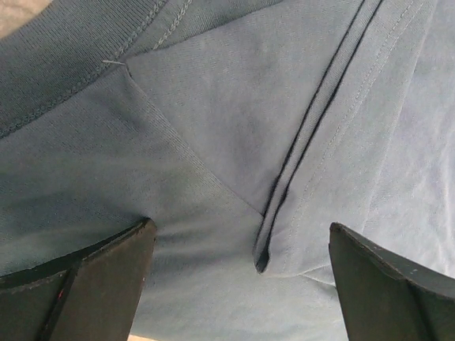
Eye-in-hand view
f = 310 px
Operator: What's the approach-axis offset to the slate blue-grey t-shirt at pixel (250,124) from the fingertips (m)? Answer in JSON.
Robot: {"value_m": 0.039}
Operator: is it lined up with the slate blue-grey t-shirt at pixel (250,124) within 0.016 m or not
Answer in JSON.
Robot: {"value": false}
